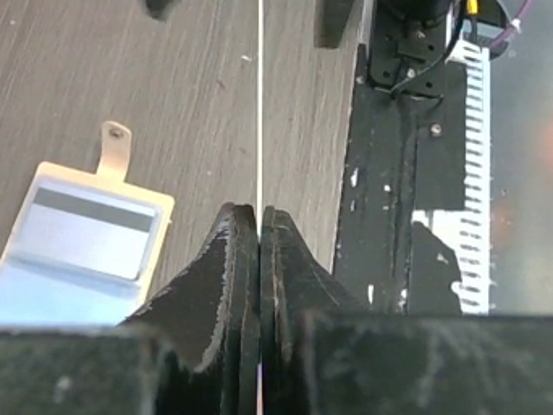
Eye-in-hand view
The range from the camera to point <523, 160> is 22 in.
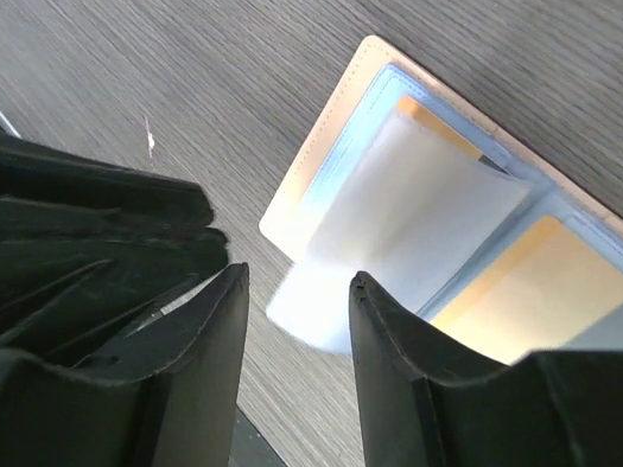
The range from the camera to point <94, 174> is 6 in.
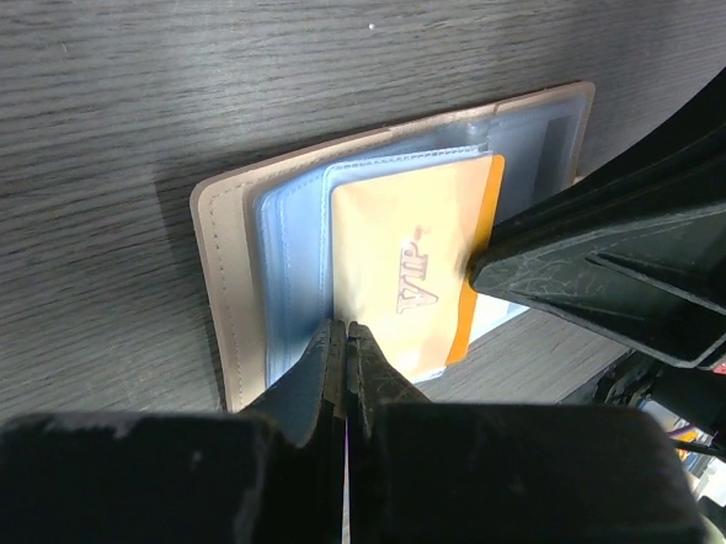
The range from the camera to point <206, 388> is 5 in.
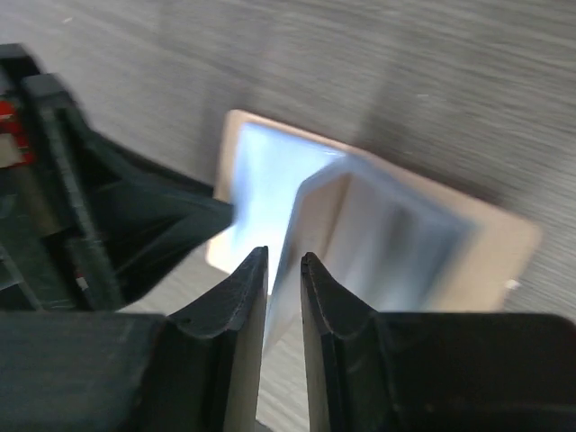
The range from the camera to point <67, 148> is 4 in.
